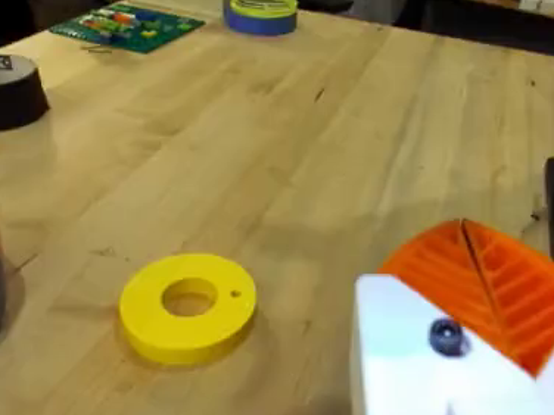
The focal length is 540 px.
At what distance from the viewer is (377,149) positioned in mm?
565

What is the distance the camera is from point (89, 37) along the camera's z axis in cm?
79.6

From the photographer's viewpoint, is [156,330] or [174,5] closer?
[156,330]

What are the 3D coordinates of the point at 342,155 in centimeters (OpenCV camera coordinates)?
(6.9, -5.5, 55.4)

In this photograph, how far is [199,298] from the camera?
38.2cm

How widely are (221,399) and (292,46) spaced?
0.612 m

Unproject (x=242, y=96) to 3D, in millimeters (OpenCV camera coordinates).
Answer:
(-41, -136, 664)

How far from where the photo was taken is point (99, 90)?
2.164 ft

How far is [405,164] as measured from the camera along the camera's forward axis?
54.4 centimetres

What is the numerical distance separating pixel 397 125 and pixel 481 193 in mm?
148

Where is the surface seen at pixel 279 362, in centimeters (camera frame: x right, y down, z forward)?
(0.2, 9.8, 34.1)

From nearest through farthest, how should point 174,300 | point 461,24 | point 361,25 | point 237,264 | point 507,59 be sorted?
point 174,300
point 237,264
point 507,59
point 361,25
point 461,24

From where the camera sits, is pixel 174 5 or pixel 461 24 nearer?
pixel 174 5

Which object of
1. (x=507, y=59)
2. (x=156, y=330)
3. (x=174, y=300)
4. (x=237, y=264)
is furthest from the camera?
(x=507, y=59)

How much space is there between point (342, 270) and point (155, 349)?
151 mm

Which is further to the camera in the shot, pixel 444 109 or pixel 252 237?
pixel 444 109

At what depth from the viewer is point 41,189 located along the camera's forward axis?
490 mm

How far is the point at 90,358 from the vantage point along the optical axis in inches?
13.52

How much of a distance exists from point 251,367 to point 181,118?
34.8cm

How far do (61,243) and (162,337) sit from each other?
0.144m

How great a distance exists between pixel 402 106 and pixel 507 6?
4.374ft

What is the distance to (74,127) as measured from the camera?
22.93 inches

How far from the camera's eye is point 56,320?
1.210 feet
